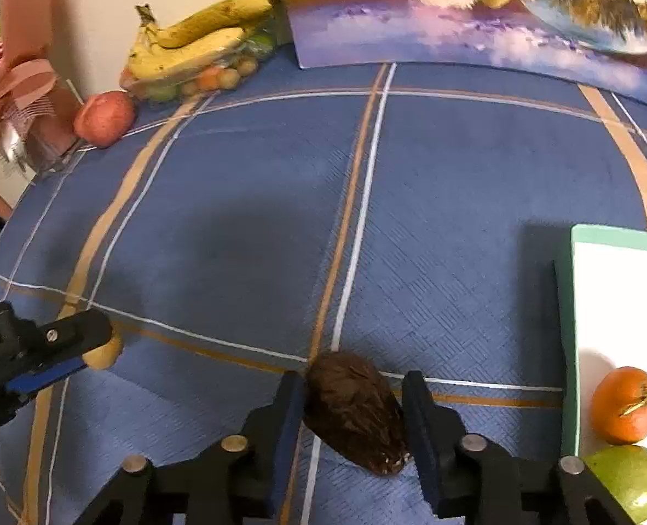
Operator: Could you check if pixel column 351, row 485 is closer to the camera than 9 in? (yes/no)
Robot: Yes.
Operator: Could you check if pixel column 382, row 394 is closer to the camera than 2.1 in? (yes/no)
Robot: No.
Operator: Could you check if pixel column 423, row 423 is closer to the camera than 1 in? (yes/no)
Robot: No.
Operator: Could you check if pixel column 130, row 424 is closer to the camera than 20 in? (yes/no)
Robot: Yes.
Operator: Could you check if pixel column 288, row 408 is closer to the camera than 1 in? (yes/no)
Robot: No.
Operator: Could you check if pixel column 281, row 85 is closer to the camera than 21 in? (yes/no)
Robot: Yes.
